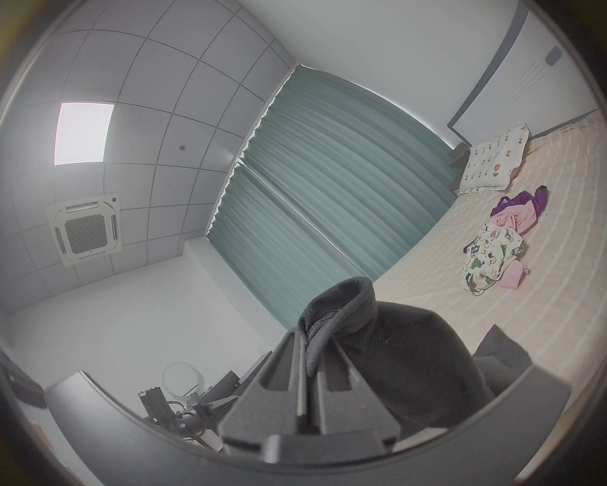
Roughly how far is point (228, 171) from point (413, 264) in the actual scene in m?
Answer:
2.71
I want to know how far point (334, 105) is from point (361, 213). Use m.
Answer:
1.34
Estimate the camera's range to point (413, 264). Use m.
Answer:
1.04
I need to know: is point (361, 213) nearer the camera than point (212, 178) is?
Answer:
yes
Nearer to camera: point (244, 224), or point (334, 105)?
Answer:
point (334, 105)
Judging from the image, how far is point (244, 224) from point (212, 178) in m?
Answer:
0.88
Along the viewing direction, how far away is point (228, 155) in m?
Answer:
2.13
